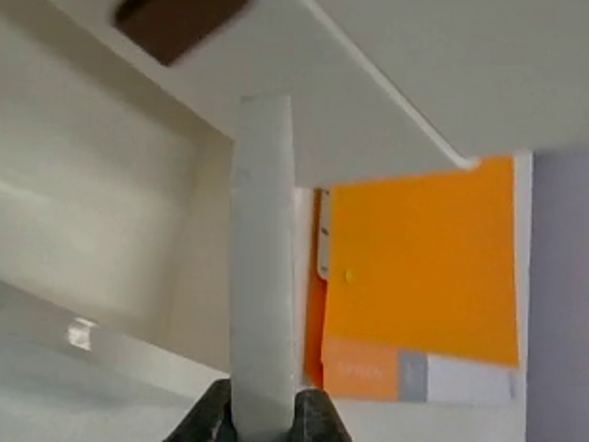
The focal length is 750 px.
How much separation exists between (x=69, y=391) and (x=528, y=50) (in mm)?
224

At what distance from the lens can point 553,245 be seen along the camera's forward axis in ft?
2.655

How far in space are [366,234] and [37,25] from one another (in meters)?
0.249

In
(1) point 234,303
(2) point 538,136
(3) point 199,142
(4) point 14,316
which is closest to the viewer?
(1) point 234,303

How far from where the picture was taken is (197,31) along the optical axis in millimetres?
228

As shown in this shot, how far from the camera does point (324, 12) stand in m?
0.224

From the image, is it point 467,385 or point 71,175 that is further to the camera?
point 467,385

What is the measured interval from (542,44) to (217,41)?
0.099 meters

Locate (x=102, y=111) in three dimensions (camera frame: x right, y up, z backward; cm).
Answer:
(-8.4, 4.6, -33.5)

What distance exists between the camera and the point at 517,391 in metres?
0.691

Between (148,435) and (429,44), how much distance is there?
0.222 meters

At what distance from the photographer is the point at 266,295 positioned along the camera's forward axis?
0.392 ft

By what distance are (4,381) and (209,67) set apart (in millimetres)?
147

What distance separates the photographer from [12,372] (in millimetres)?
295

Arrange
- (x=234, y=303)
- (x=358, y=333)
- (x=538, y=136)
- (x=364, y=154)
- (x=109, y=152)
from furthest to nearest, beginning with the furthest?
(x=358, y=333) > (x=109, y=152) > (x=364, y=154) > (x=538, y=136) > (x=234, y=303)

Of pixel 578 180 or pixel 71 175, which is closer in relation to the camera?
pixel 71 175

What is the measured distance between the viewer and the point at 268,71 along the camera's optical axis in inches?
10.11

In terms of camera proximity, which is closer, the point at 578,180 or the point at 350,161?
the point at 350,161

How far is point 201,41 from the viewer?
0.231 metres

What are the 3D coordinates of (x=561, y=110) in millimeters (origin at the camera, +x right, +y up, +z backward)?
(84, 35, -243)

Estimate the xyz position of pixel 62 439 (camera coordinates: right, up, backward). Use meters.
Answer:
(-0.099, -0.092, -0.309)

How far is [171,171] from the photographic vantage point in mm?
365

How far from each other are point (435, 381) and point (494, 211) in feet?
0.647
